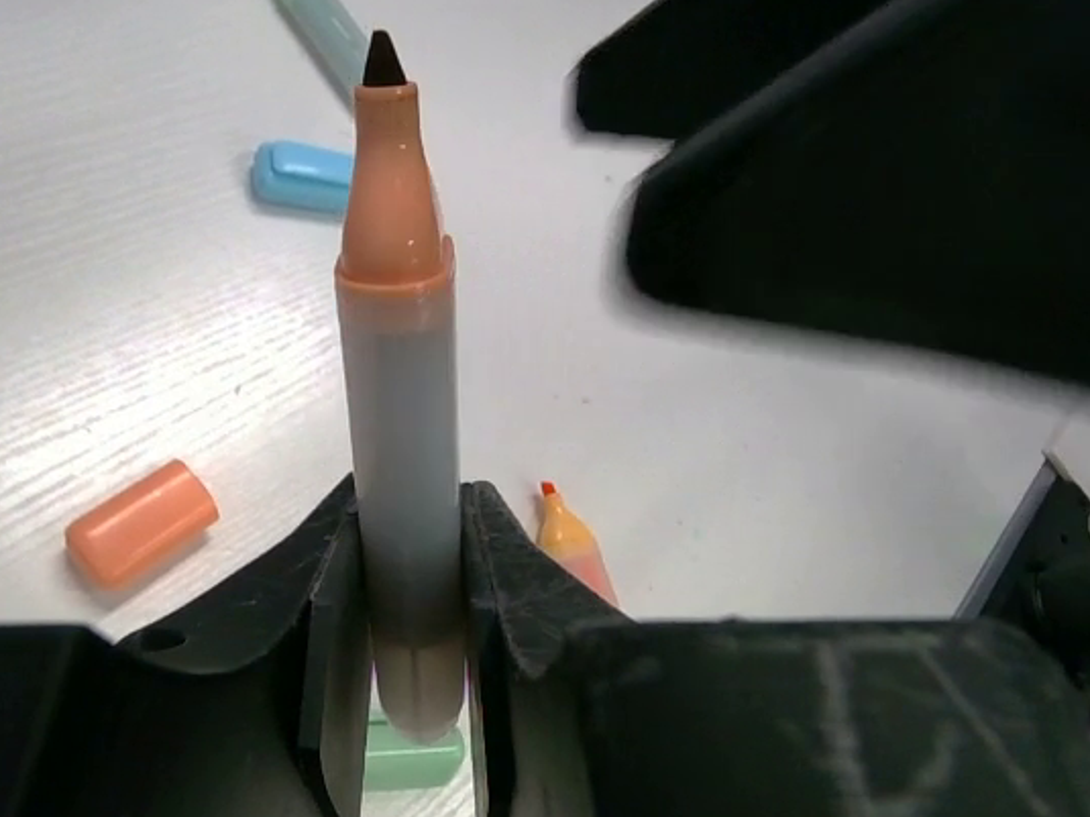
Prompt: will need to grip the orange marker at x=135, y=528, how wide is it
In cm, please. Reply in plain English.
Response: Best guess: 2.3 centimeters.

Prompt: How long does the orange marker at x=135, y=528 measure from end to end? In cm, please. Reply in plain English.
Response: About 4.1 centimeters.

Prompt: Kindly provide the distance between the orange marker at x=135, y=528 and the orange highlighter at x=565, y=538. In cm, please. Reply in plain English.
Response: Around 15.2 centimeters, point to point.

